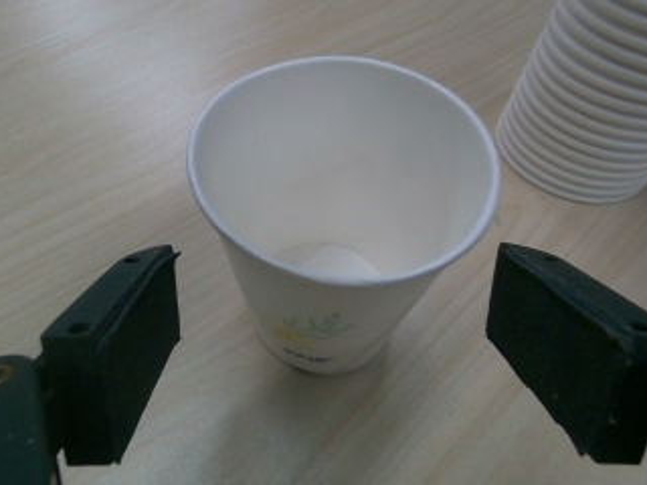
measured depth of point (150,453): 0.135 m
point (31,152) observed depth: 0.206 m
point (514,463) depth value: 0.143 m
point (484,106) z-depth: 0.248 m
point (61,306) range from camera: 0.161 m
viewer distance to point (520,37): 0.293 m
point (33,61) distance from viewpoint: 0.248 m
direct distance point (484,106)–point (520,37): 0.083 m
